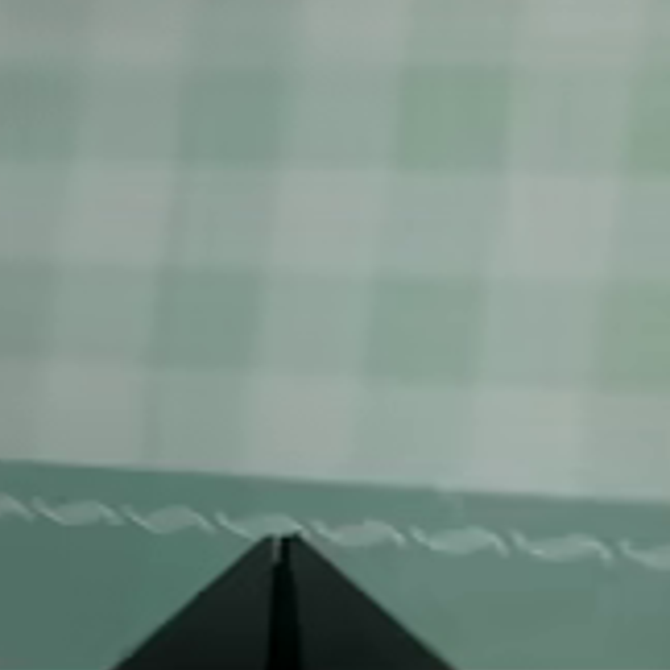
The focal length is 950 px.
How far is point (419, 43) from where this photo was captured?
13.36 inches

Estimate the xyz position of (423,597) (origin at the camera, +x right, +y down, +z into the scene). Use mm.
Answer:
(32, 95, 341)

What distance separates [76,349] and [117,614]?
3.99 inches

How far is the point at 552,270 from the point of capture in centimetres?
33.6

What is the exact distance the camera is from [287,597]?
6.72 inches

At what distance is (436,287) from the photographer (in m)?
0.34

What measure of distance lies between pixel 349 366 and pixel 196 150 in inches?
3.80

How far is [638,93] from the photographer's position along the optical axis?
33.2cm

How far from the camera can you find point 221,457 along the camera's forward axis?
1.137 ft

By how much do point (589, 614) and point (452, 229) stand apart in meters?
0.14

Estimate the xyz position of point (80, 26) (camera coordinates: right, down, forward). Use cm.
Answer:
(-9.4, -11.4, 35.1)

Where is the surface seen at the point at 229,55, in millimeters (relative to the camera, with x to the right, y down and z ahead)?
(-38, -101, 346)

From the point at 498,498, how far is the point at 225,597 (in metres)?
0.20

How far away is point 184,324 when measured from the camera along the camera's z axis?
0.35m

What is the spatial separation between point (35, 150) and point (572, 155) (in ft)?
0.64

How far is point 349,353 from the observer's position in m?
0.34

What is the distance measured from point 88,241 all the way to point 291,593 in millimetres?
218

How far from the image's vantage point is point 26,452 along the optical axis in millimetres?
352
